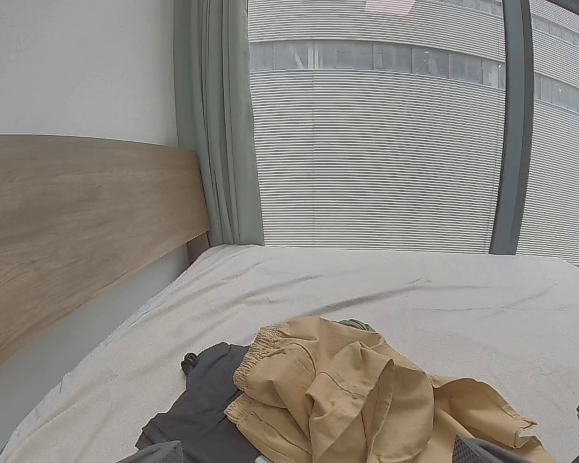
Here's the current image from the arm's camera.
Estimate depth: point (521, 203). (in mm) roughly 1315 mm
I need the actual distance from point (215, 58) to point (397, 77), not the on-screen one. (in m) roughly 0.875 m
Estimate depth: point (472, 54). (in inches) roughly 52.4 in
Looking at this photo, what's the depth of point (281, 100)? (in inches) roughly 57.5 in
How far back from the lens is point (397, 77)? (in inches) roughly 54.9 in
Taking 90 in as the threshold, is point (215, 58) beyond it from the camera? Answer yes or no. no
